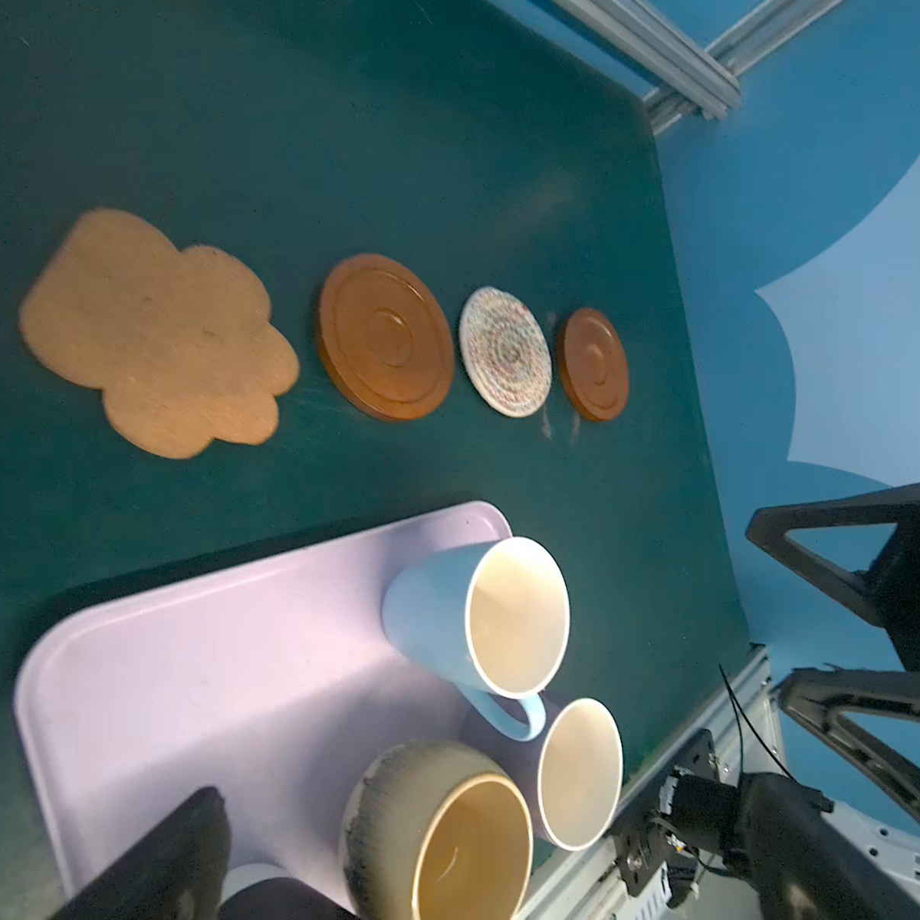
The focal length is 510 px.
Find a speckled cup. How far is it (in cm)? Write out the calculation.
Location: (426, 822)
Edges: (343, 830), (531, 830)
Span in the image = 531 - 343 = 188 px
Physical span ≈ 10.5 cm
Distance from the camera = focal length × physical span / span in the image = 510 × 10.5 / 188 = 28.5 cm
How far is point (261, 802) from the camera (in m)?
0.283
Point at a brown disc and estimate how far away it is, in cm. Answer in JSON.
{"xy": [385, 343], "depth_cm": 35.9}
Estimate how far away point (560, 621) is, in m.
0.312
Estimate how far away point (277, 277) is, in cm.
31.8
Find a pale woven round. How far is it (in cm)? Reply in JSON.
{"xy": [503, 343], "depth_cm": 43.9}
